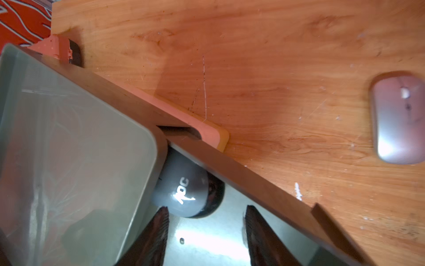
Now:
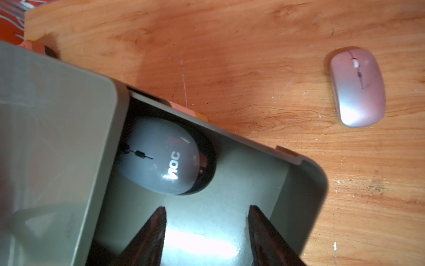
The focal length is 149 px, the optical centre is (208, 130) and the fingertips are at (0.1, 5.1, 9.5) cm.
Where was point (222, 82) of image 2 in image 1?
[245, 95]
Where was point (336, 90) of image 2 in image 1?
[377, 120]
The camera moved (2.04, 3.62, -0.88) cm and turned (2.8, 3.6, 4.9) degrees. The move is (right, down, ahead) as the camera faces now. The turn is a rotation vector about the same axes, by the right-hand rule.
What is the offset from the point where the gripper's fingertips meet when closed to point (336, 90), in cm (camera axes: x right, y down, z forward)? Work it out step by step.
In image 1: (377, 120)
Lens distortion: small, but non-square pixels can throw off triangulation
Estimated depth ≈ 23.0 cm
Right of the camera ≈ 19.9 cm
Down from the camera ≈ -5.8 cm
From the fingertips = (right, down, depth) - fingertips = (19.9, -5.8, 23.0) - (0.1, 5.1, 9.5) = (19.8, -10.9, 13.5) cm
Would closing now pinch that exact spot? no
